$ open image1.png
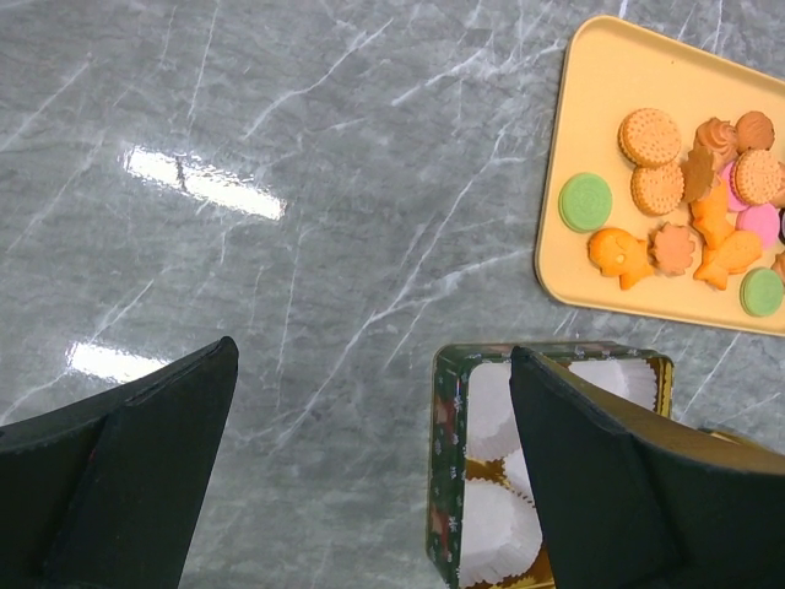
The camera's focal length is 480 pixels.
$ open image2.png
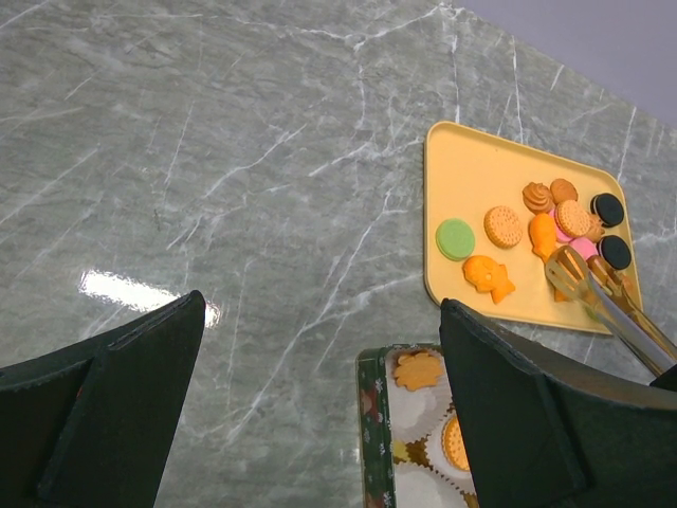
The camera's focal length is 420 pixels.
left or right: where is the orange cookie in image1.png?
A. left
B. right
B.
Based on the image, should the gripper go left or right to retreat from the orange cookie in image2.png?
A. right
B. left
B.
